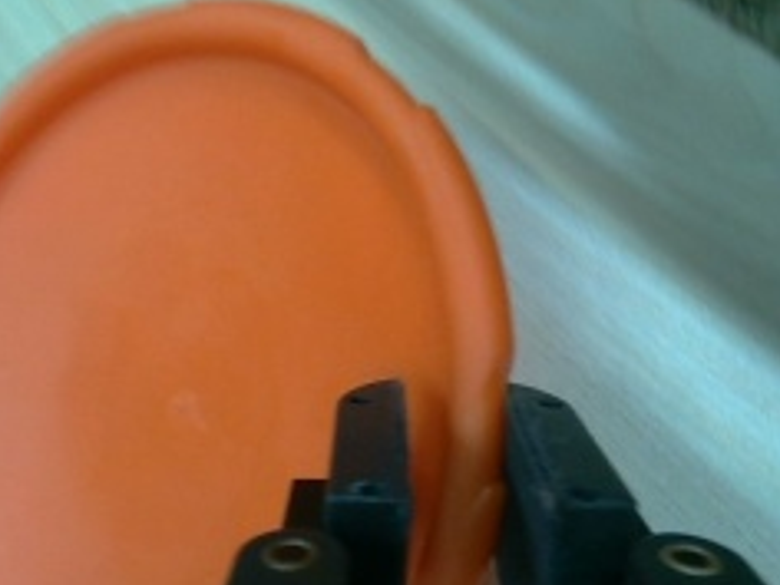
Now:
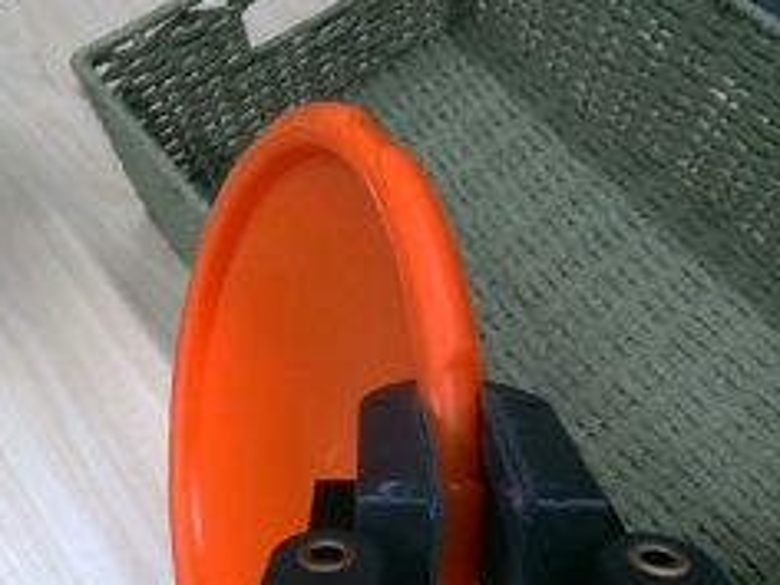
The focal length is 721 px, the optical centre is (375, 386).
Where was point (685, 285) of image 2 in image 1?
out of view
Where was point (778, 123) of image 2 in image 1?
out of view
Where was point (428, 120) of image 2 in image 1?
out of view
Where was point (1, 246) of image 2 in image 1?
out of view
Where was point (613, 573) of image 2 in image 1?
on the gripper
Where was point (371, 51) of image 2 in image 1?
out of view
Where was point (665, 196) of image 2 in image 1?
out of view
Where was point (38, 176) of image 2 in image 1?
out of view
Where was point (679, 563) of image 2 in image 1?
on the gripper
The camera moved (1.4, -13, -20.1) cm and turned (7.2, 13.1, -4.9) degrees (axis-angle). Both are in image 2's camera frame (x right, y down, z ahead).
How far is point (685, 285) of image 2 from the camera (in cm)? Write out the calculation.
Match in image 1: out of view, so can't triangulate
Estimated depth ≈ 40.2 cm
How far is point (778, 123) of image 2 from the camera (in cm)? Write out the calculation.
Match in image 1: out of view, so can't triangulate
Estimated depth ≈ 34.3 cm
